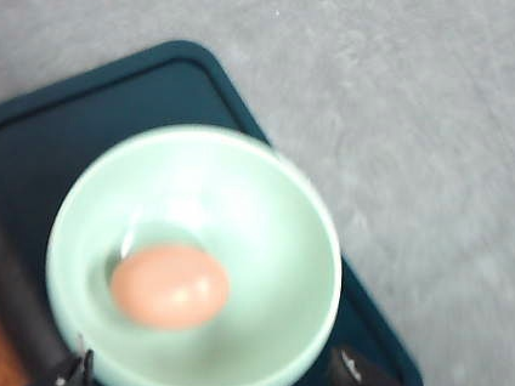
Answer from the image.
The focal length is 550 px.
Please tell me how long the pale rounded egg is.
Answer:
About 6.5cm.
will need to grip the pale rounded egg, how wide is it
Answer:
About 4.7cm.
Find the distance between the pale rounded egg seen at [165, 287] and the bowl seen at [210, 189].
Answer:
About 6.0cm.
At what distance from the camera does the pale rounded egg appear?
Answer:
About 28.9cm.
